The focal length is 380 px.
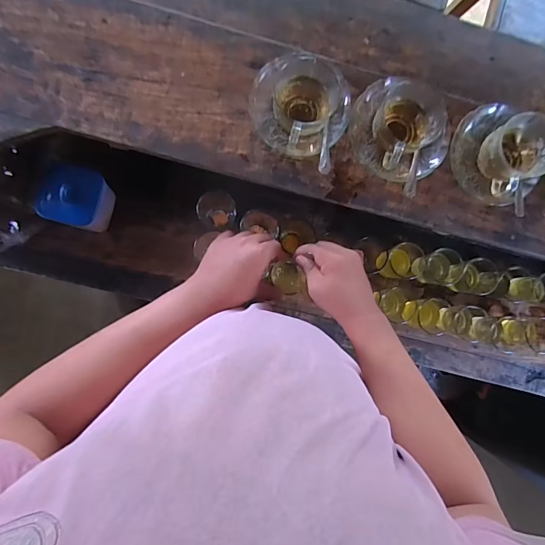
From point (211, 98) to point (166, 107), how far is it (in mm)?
63

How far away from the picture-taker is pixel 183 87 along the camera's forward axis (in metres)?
0.526

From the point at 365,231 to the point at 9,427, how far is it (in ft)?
1.871

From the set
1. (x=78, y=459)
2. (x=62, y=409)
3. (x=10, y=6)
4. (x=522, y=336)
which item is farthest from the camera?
(x=522, y=336)

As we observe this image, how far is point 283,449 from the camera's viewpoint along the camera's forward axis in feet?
0.894

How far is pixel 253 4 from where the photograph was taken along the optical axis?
0.680 m

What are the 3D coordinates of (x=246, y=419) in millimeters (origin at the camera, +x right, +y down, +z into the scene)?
(-20, 113, 289)

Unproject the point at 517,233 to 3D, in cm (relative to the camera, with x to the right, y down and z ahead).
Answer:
(35.6, -5.6, 54.3)

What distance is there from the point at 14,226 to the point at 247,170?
0.371m

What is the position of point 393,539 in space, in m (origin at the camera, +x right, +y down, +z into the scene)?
(0.072, 0.158, 0.221)

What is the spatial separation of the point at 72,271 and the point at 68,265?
0.013m

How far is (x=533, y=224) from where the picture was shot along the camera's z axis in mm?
542

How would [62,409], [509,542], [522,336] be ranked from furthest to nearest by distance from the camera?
[522,336]
[62,409]
[509,542]

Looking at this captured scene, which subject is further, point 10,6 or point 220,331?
point 10,6

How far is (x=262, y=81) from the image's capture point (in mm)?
500

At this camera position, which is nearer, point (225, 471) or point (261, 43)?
point (225, 471)

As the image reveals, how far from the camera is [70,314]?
55.77 inches

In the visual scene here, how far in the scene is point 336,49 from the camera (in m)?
0.682

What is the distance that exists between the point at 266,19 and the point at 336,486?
2.424ft

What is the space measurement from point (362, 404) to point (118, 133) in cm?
46.3

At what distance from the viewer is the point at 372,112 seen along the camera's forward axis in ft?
1.704

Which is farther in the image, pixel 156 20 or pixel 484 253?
pixel 484 253

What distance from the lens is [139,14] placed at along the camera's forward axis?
1.709 ft
